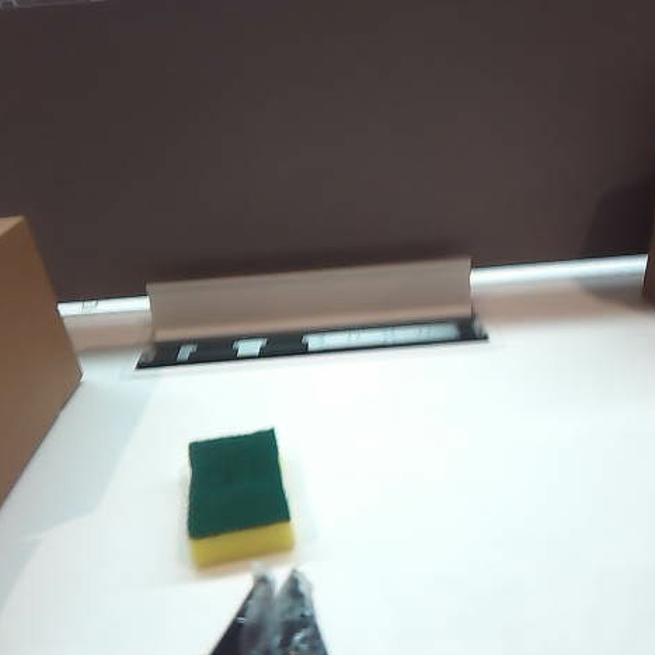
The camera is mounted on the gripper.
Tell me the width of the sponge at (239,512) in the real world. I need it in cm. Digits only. 6.6
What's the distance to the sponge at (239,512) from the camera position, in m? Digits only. 0.438
